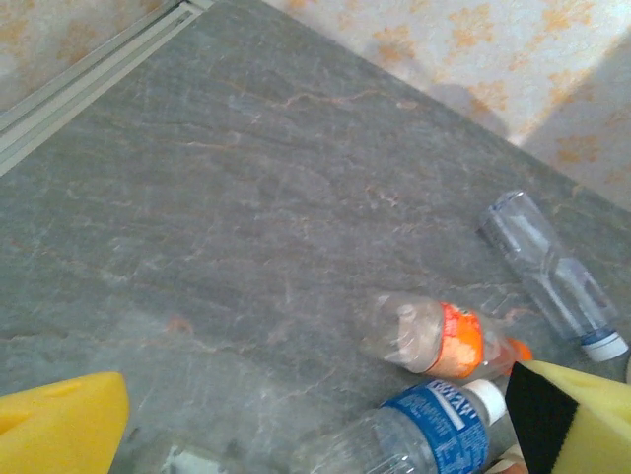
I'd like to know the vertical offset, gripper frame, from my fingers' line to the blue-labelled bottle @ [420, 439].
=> 14.1 centimeters down
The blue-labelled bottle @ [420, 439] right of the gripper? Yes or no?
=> yes
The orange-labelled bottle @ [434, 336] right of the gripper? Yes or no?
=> yes
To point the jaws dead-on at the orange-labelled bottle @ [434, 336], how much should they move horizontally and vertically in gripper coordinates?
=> 8.6 centimeters right and 11.4 centimeters down
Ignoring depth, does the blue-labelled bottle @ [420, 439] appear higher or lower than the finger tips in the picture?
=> lower
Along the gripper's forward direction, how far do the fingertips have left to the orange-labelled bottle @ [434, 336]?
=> 15.4 centimeters
